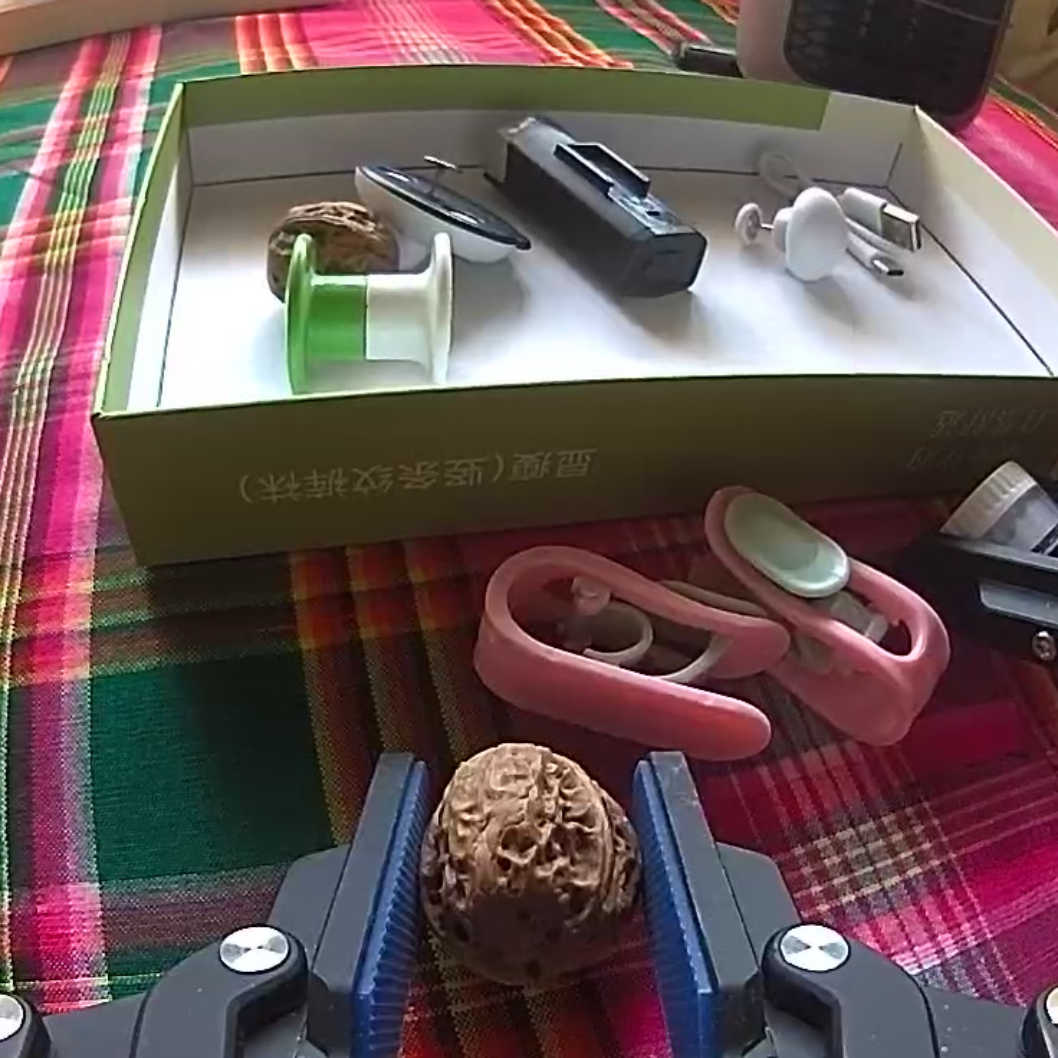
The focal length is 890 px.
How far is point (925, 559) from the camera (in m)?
0.15
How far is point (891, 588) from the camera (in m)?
0.14
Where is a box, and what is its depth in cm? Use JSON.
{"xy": [580, 404], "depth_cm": 13.8}
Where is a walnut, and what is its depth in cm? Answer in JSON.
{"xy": [531, 858], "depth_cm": 9.7}
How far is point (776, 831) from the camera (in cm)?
13.1
